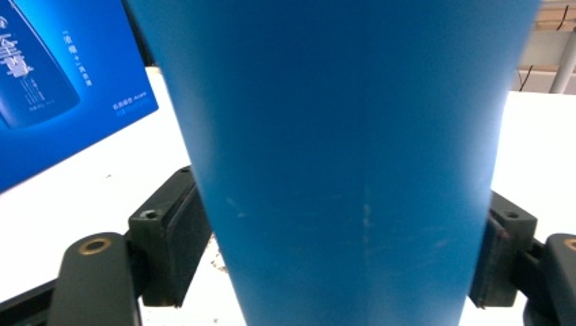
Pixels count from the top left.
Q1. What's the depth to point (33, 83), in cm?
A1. Looks like 27.6 centimetres.

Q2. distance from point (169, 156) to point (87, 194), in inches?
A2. roughly 3.0 inches

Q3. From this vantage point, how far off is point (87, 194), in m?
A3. The depth is 0.255 metres.

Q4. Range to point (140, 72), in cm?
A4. Roughly 36.7 centimetres from the viewpoint.

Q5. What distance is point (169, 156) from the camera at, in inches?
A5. Roughly 11.5 inches from the viewpoint.

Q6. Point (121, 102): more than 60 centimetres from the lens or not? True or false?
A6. false

